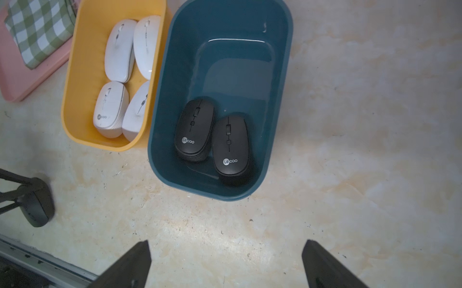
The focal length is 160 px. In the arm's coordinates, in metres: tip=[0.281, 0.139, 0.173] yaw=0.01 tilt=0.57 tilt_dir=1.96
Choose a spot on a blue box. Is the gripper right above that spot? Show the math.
Blue box: at (162, 112)
Spot straight below the gripper: (253, 193)
Offset right in the picture ≈ -0.120 m
Offset up in the picture ≈ 0.109 m
Picture right, in the arm's axes = (cos(yaw), sin(yaw)) = (cos(0.01), sin(0.01)) = (1.000, 0.010)
Picture up, in the arm's axes = (-sin(yaw), cos(yaw)) = (-0.010, 1.000)
Move = offset right × picture right + offset up × picture up = -0.120 × (1.000, 0.010) + 0.109 × (-0.010, 1.000) = (-0.121, 0.108) m
Goal = tip + move = (0.281, 0.139) + (-0.121, 0.108) = (0.160, 0.247) m
Length of the move = √((-0.121)² + 0.108²) = 0.162 m
Lined up (within 0.02 m)? 0.162 ≥ 0.02, so no
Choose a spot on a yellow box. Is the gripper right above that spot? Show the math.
Yellow box: at (82, 75)
Spot straight below the gripper: (253, 193)
Offset right in the picture ≈ -0.272 m
Offset up in the picture ≈ 0.179 m
Picture right, in the arm's axes = (cos(yaw), sin(yaw)) = (cos(0.01), sin(0.01)) = (1.000, 0.010)
Picture up, in the arm's axes = (-sin(yaw), cos(yaw)) = (-0.010, 1.000)
Move = offset right × picture right + offset up × picture up = -0.272 × (1.000, 0.010) + 0.179 × (-0.010, 1.000) = (-0.274, 0.176) m
Goal = tip + move = (0.281, 0.139) + (-0.274, 0.176) = (0.007, 0.315) m
Length of the move = √((-0.274)² + 0.176²) = 0.326 m
Lined up (within 0.02 m)? 0.326 ≥ 0.02, so no
